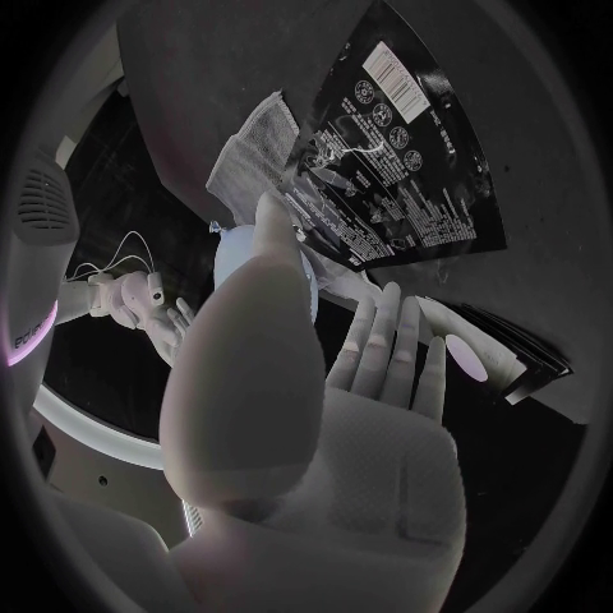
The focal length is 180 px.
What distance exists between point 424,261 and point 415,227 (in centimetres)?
3.6

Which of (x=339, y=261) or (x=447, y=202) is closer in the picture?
(x=447, y=202)

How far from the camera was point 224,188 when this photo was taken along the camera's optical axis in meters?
0.25

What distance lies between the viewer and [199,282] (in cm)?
116.9

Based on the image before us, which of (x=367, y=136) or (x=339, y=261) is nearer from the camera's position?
(x=367, y=136)

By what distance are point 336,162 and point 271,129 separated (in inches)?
2.45

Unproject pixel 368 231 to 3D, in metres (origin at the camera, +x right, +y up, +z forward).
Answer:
(0.059, 0.058, 0.156)

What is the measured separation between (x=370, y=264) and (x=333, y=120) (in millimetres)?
139

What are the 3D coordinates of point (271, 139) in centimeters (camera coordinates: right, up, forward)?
(-3.2, 12.0, 12.6)

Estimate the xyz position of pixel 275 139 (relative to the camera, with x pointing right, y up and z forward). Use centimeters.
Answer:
(-2.8, 11.7, 12.4)

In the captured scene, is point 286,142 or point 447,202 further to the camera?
point 286,142

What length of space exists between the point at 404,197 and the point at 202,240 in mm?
1357

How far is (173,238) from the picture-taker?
38.67 inches

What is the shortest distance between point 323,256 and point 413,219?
5.40 inches

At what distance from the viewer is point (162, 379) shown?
40.92 inches

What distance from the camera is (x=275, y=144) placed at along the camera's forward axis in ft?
0.42

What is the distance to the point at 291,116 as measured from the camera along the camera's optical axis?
0.10 m

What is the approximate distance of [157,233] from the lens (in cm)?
90.6

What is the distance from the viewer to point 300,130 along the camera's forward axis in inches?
4.20

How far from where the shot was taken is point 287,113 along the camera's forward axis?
0.10 m

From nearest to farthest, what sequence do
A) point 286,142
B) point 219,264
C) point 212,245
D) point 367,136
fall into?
1. point 367,136
2. point 286,142
3. point 219,264
4. point 212,245

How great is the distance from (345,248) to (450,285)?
124 mm

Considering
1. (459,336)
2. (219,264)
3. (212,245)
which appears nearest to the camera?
(459,336)
